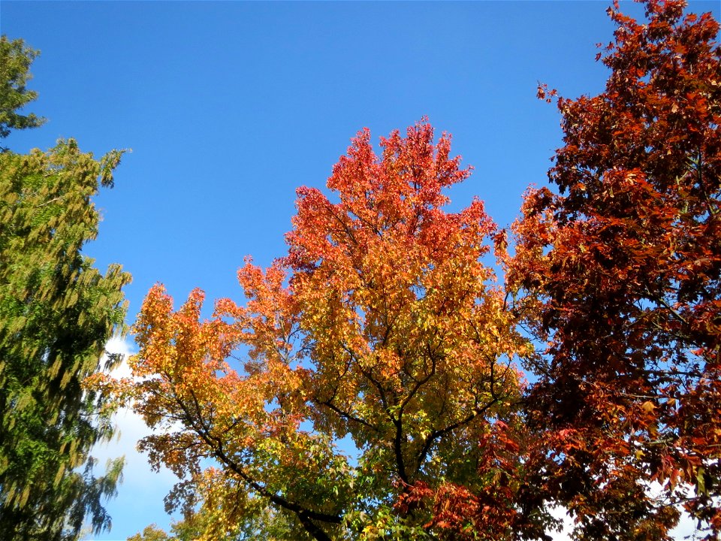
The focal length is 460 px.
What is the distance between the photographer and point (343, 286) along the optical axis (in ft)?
27.4

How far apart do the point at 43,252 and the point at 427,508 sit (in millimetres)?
16268

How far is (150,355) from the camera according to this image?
26.2 ft

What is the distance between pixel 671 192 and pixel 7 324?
56.3ft

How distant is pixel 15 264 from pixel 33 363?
3454mm

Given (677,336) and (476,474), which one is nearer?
(677,336)

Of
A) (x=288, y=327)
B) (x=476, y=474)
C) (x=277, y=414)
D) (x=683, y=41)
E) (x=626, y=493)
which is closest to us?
(x=626, y=493)

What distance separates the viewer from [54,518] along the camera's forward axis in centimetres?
1535

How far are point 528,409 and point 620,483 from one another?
4.87 ft

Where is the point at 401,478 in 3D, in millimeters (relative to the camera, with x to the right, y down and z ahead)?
(668, 3390, 7480)

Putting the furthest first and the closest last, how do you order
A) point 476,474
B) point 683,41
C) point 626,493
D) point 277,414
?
point 277,414, point 476,474, point 683,41, point 626,493

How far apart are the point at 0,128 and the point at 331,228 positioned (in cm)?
1948

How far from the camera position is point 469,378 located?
26.7 feet

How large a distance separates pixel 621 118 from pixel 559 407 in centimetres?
369

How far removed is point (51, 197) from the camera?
18547 mm

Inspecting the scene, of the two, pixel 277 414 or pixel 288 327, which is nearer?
pixel 277 414

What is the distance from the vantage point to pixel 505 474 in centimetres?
555

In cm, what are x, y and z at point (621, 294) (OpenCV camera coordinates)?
(275, 26, 484)

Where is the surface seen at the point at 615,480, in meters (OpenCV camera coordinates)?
(2.37, 1.95, 4.26)

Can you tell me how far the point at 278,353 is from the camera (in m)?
12.9

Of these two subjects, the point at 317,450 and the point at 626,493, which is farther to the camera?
the point at 317,450

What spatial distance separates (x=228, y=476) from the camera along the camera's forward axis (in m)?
8.23

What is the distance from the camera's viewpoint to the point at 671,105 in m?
5.54
